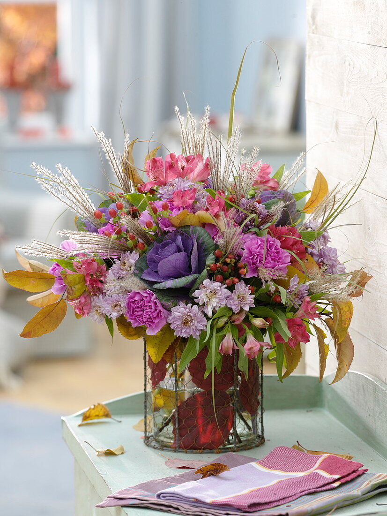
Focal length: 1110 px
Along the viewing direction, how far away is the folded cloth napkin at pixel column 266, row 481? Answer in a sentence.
The estimated depth of the folded cloth napkin at pixel column 266, row 481 from the camera is 131 cm.
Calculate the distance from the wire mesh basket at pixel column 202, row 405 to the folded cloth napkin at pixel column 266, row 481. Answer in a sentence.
The wire mesh basket at pixel column 202, row 405 and the folded cloth napkin at pixel column 266, row 481 sit about 16 cm from each other.
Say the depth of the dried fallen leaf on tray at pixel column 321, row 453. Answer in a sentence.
The dried fallen leaf on tray at pixel column 321, row 453 lies at roughly 144 cm from the camera.
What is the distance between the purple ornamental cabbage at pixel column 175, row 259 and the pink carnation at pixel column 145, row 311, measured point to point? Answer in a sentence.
The 3D distance between the purple ornamental cabbage at pixel column 175, row 259 and the pink carnation at pixel column 145, row 311 comes to 7 cm.
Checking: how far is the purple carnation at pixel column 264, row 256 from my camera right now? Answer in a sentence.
The purple carnation at pixel column 264, row 256 lies at roughly 133 cm from the camera.
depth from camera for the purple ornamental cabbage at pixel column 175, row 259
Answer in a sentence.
From the lens, the purple ornamental cabbage at pixel column 175, row 259 is about 134 cm away.
